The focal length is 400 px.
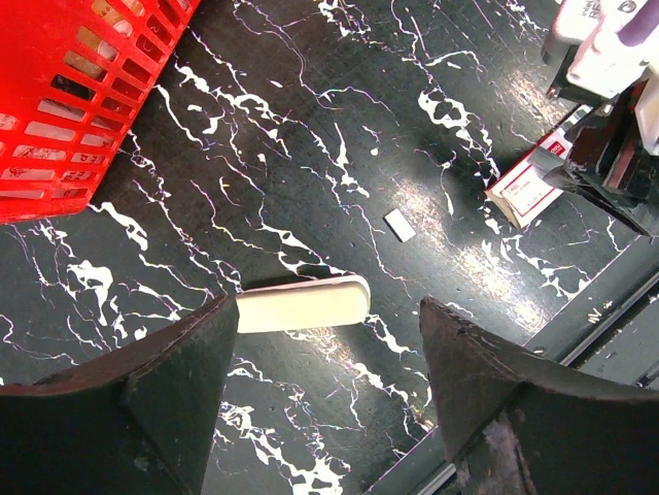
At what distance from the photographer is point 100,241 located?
33.4cm

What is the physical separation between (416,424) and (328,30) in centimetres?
32.7

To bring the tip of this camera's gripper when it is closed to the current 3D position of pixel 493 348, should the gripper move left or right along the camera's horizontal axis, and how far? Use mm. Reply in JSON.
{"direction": "right", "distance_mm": 40}

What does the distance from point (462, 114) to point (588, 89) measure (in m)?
0.170

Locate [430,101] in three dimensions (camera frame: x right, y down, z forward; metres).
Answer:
(0.079, -0.118, 0.316)

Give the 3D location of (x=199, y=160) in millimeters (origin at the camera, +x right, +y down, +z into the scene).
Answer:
(-107, -74, 326)

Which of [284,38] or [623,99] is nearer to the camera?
[623,99]

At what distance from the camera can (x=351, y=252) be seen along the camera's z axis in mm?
326

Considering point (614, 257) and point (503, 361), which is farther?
point (614, 257)

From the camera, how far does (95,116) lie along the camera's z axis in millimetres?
265

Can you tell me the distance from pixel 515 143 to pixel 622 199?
129mm

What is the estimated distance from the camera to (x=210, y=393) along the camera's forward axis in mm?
118

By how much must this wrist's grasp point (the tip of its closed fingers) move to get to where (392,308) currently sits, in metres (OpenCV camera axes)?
(0.052, 0.027, 0.178)

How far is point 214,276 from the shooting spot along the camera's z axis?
332 millimetres

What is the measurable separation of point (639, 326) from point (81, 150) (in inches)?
17.32

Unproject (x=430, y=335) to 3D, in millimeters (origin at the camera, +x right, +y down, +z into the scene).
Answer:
(33, 28, 132)

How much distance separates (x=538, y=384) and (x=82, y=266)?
0.363 m

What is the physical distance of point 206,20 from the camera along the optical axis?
1.049 ft

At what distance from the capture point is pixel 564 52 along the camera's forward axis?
0.144 meters

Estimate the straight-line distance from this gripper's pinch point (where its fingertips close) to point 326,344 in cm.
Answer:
19.1

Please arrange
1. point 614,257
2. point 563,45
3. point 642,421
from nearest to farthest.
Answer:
point 642,421, point 563,45, point 614,257

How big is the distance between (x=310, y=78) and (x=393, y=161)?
0.093m

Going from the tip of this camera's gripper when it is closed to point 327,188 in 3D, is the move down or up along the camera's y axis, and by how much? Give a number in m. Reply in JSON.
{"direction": "up", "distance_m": 0.070}

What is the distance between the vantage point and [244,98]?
0.322 metres

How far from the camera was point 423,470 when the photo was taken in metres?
0.338

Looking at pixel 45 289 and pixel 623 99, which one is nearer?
pixel 623 99

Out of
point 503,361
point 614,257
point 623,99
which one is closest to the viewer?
point 503,361
